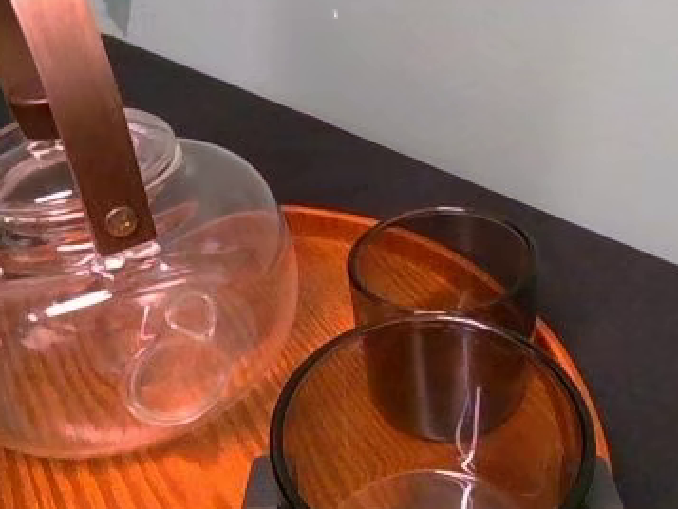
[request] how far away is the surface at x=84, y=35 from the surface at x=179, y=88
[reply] 45.6 cm
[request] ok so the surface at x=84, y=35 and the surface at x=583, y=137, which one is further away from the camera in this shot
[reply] The surface at x=583, y=137
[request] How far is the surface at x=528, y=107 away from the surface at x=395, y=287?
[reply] 17.1 cm
